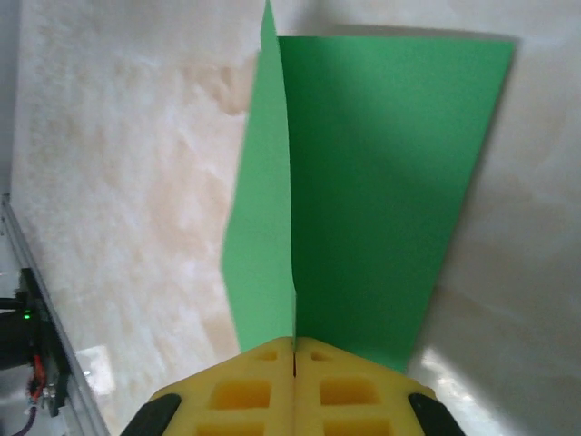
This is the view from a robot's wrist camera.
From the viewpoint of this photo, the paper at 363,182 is 11 cm away.
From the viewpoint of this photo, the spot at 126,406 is 25 cm away.
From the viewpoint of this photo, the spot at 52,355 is 36 cm away.
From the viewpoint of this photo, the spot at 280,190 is 14 cm away.
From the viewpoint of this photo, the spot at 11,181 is 59 cm away.
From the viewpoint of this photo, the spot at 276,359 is 8 cm away.
